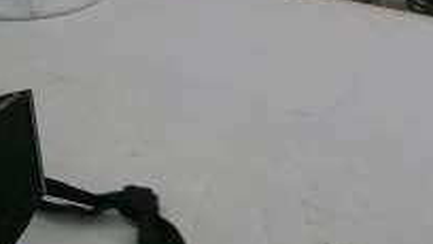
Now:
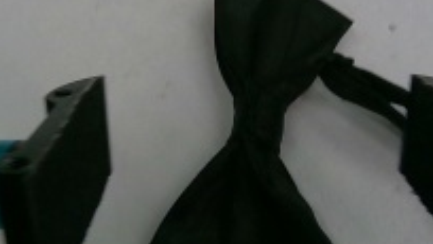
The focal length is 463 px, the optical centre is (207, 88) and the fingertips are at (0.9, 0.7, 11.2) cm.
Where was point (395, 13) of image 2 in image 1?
[48, 149]
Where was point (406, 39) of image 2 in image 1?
[53, 161]
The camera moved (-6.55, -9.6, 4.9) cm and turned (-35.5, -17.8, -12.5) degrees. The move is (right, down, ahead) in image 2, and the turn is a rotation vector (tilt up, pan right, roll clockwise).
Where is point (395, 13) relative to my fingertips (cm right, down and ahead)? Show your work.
Match in image 1: (48, 149)
Lens distortion: small
Without the rotation = (48, 149) rotated by (35.5, 17.8, 12.5) degrees = (214, -177)
Parallax in y = -177 − 13 = -190 px
Pixels from centre = -177 − 88 = -265 px
Depth = (focal length × move down − pixels from centre × move ahead) ÷ parallax = (463 × (-9.6) − (-265) × 4.9) ÷ (-190) = (-4444.8 − (-1298.5)) ÷ (-190) = -3146.3 ÷ (-190) = 16.6 cm
Right of the camera = (x − centre x) × depth ÷ focal length = (395 − 207) × 16.6 ÷ 463 = 6.7 cm
Down from the camera = (y − centre y) × depth ÷ focal length = (13 − 88) × 16.6 ÷ 463 = -2.7 cm
From the fingertips = (right, down, depth) − fingertips = (6.7, -2.7, 16.6) − (0.9, 0.7, 11.2) = (5.8, -3.4, 5.4) cm
Between the fingers? no
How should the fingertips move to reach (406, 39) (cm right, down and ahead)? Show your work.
Match in image 1: (53, 161)
Lens distortion: small
Without the rotation = (53, 161) rotated by (35.5, 17.8, 12.5) degrees = (218, -162)
Parallax in y = -162 − 39 = -201 px
Pixels from centre = -162 − 88 = -250 px
Depth = (focal length × move down − pixels from centre × move ahead) ÷ parallax = (463 × (-9.6) − (-250) × 4.9) ÷ (-201) = (-4444.8 − (-1225)) ÷ (-201) = -3219.8 ÷ (-201) = 16.0 cm
Right of the camera = (x − centre x) × depth ÷ focal length = (406 − 207) × 16.0 ÷ 463 = 6.9 cm
Down from the camera = (y − centre y) × depth ÷ focal length = (39 − 88) × 16.0 ÷ 463 = -1.7 cm
From the fingertips = (right, down, depth) − fingertips = (6.9, -1.7, 16.0) − (0.9, 0.7, 11.2) = (6.0, -2.4, 4.8) cm
Between the fingers? no
